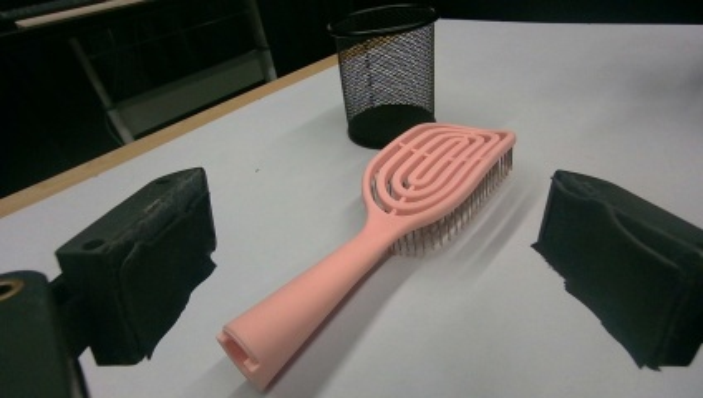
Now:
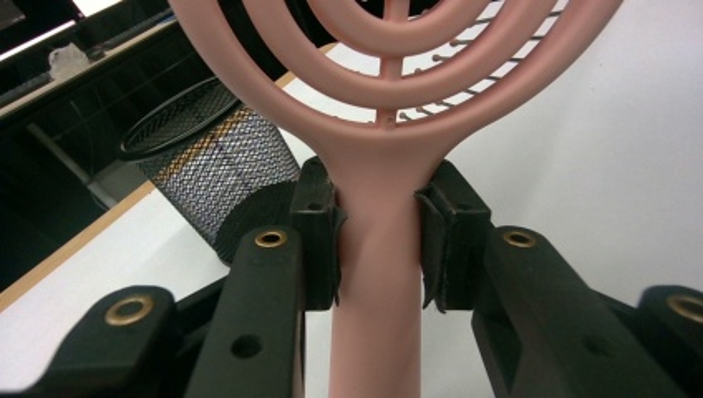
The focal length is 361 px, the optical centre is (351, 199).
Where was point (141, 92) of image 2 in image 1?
[175, 38]
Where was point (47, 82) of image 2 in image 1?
[102, 1]
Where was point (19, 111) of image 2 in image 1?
[85, 19]
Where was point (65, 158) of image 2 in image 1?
[91, 80]
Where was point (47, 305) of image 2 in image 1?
[183, 155]
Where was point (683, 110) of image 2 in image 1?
out of view
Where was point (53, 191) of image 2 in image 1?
[72, 109]
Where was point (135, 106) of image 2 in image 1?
[165, 50]
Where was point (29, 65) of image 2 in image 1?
out of view
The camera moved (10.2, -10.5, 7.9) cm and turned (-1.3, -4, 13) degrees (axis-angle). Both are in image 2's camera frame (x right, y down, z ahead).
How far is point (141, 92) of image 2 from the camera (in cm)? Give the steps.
In image 1: (175, 38)
Lens distortion: small
With the camera's turn undone = (175, 38) rotated by (1.3, 4, -13) degrees = (172, 74)
Shift in x = 172 − 141 = 31 px
Pixels from centre = 172 − 351 = -179 px
Depth = (focal length × move right − pixels from centre × move ahead) ÷ shift = (361 × 10.2 − (-179) × 7.9) ÷ 31 = (3682.2 − (-1414.1)) ÷ 31 = 5096.3 ÷ 31 = 164.4 cm
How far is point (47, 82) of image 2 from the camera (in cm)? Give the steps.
In image 1: (102, 1)
Lens distortion: small
With the camera's turn undone = (102, 1) rotated by (1.3, 4, -13) degrees = (98, 56)
Shift in x = 98 − 47 = 51 px
Pixels from centre = 98 − 351 = -253 px
Depth = (focal length × move right − pixels from centre × move ahead) ÷ shift = (361 × 10.2 − (-253) × 7.9) ÷ 51 = (3682.2 − (-1998.7)) ÷ 51 = 5680.9 ÷ 51 = 111.4 cm
